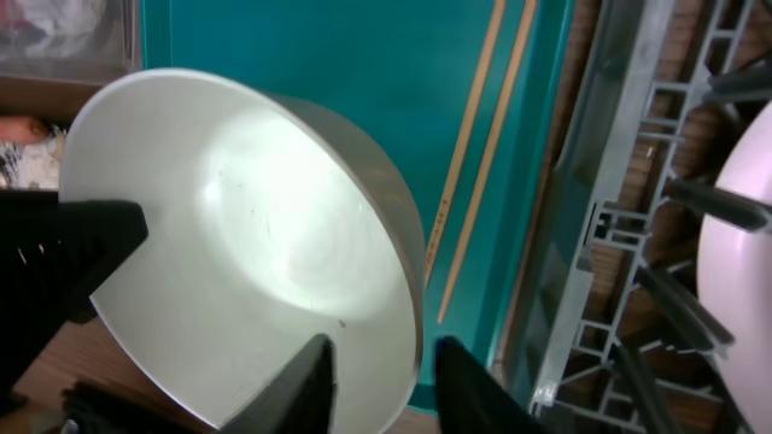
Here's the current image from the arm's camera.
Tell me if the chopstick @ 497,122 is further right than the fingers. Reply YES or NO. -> YES
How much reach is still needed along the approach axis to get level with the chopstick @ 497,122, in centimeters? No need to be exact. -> 17 centimeters from the fingertips.
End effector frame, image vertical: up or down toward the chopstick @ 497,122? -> Up.
